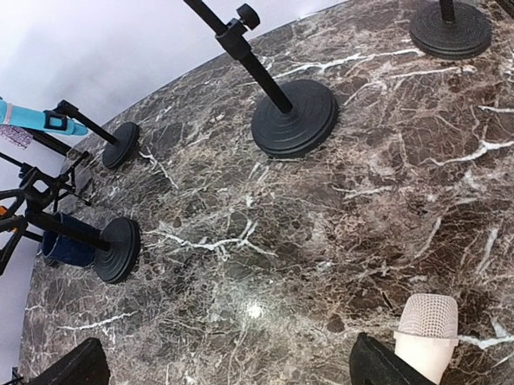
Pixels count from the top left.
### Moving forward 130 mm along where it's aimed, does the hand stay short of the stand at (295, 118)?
yes

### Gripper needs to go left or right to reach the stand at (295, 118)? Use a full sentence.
Relative to the end effector, the stand at (295, 118) falls on the right.

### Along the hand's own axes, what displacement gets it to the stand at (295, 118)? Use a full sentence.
The hand-frame displacement from the fingertips to the stand at (295, 118) is 74 mm to the right, 41 mm up and 271 mm forward.

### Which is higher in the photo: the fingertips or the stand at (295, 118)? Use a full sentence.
In the photo, the stand at (295, 118) appears higher than the fingertips.

